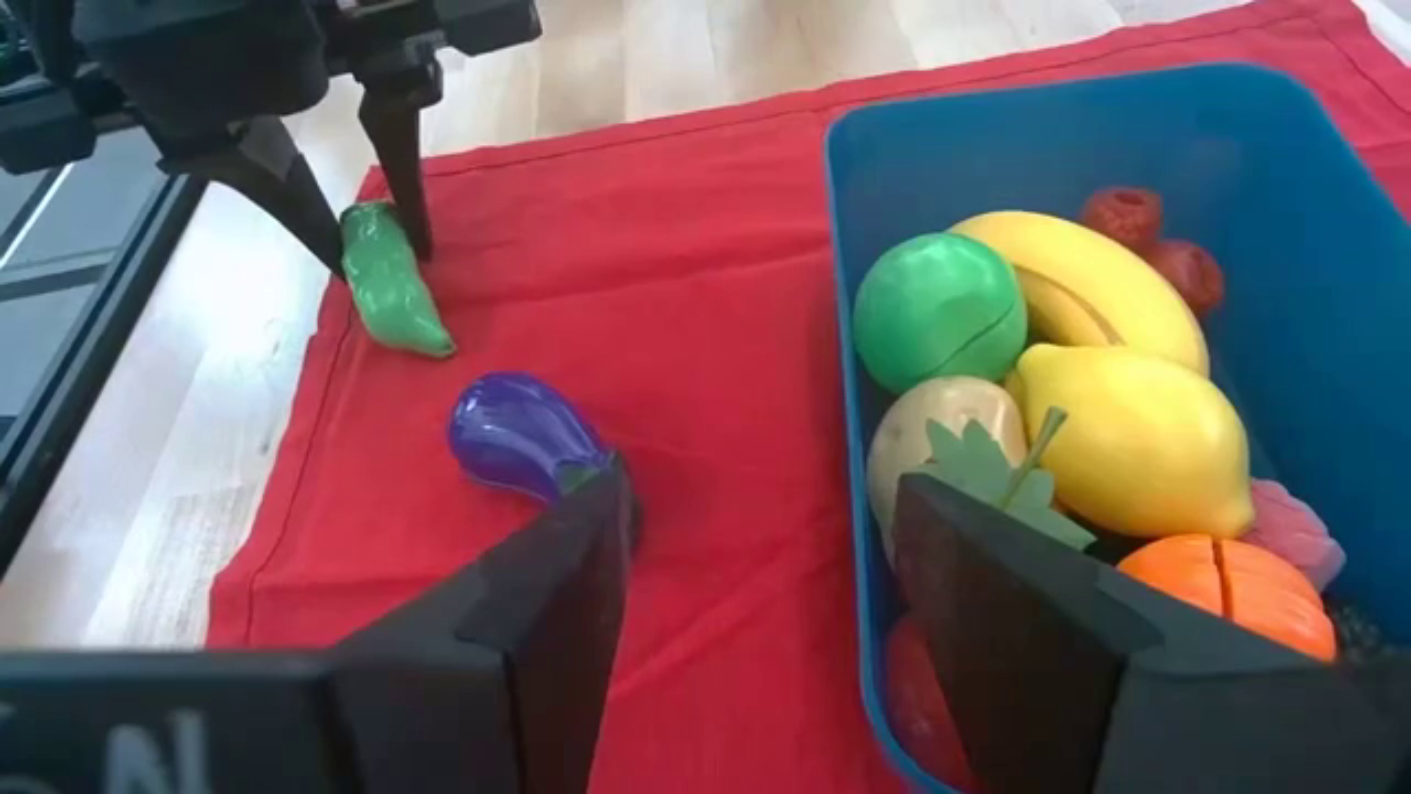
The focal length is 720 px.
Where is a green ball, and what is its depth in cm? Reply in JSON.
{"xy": [940, 309], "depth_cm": 19.5}
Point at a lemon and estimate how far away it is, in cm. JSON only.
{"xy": [1136, 431], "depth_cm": 16.4}
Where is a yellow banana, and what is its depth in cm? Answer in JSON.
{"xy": [1083, 263], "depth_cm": 20.5}
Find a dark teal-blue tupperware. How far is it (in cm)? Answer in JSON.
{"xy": [1323, 263], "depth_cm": 17.5}
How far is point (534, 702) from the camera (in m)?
0.064
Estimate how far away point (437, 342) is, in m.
0.270
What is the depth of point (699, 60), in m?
0.364
